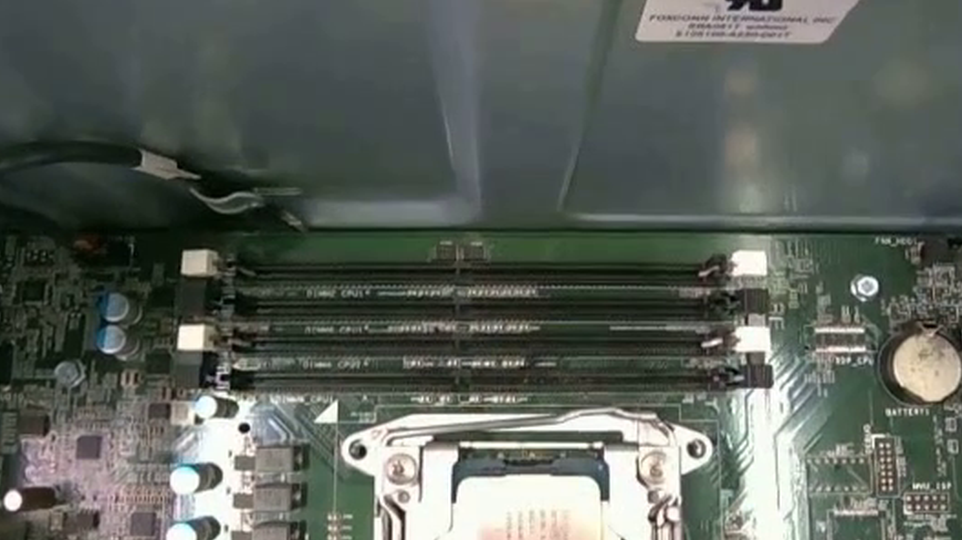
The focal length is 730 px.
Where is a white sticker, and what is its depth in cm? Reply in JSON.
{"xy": [689, 8], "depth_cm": 10.4}
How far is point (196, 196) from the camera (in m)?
0.186
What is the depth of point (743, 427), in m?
0.205
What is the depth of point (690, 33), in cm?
11.1
